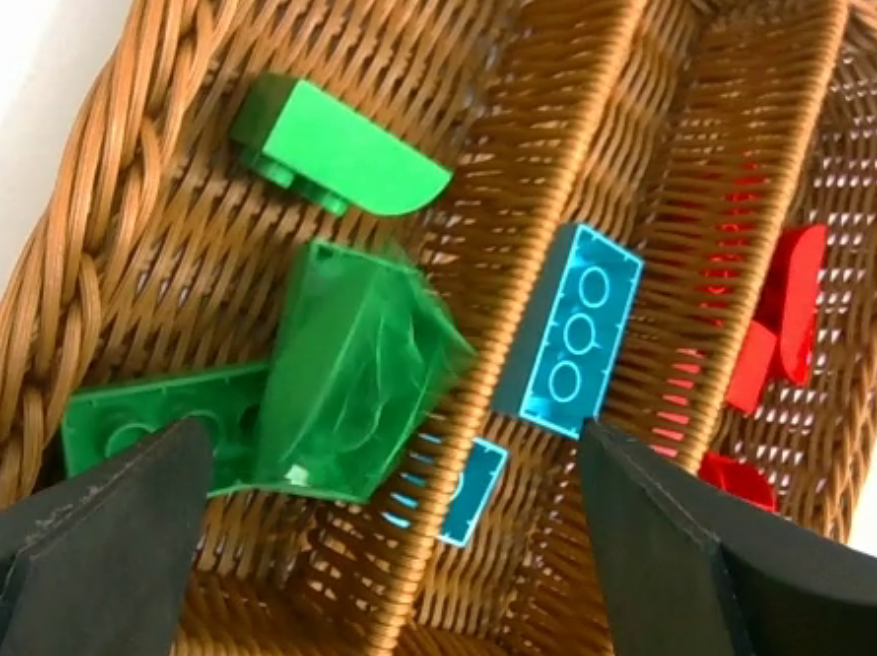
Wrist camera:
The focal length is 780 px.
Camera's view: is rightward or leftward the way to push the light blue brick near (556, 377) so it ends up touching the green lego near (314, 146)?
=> leftward
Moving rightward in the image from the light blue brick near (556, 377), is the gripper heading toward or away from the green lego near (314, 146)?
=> away from
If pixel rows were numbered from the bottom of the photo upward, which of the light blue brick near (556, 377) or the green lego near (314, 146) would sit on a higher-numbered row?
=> the green lego
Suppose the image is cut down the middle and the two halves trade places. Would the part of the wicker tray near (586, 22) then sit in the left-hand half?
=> yes
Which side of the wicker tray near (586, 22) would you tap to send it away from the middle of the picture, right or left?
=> left
